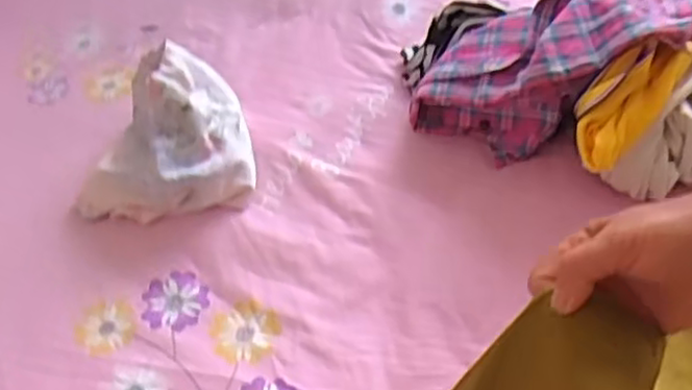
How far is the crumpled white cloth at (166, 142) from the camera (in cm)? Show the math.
Opposite edges: (166, 39), (166, 216)
True size ≈ 20.9 cm
Size in pixels = 216 - 39 = 177 px
Focal length ≈ 730 px
Depth = focal length · true size / size in pixels = 730 · 20.9 / 177 = 86.2 cm
